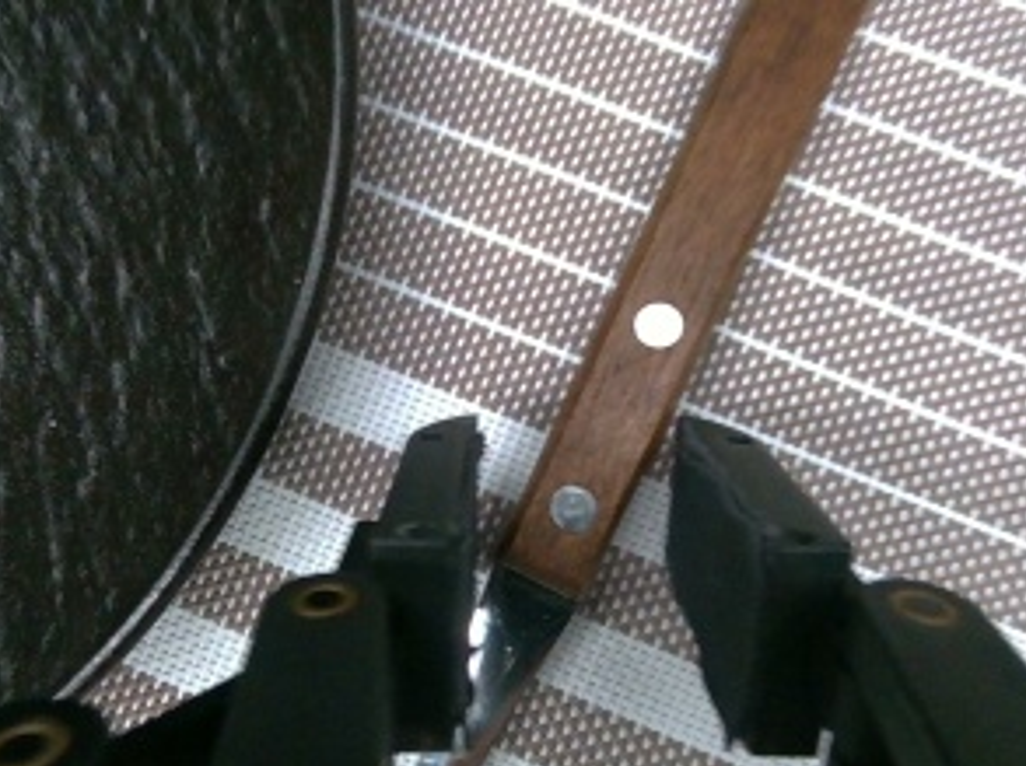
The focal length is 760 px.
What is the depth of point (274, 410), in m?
0.10
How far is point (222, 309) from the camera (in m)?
0.10
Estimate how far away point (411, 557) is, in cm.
7.0
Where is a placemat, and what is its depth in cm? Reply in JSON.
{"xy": [982, 264], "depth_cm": 11.7}
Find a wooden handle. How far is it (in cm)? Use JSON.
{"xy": [667, 281], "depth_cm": 10.8}
